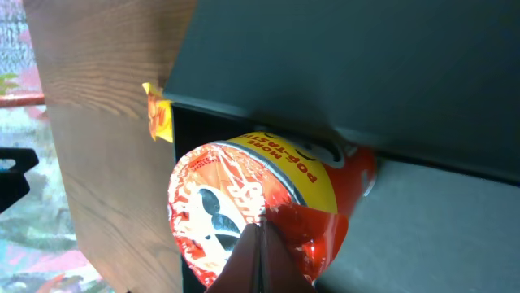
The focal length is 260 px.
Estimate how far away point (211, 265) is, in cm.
11.6
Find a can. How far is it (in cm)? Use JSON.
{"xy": [291, 181], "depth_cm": 9.2}
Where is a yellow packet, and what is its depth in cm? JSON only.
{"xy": [159, 105], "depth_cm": 25.9}
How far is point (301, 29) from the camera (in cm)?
10.1
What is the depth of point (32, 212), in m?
0.920
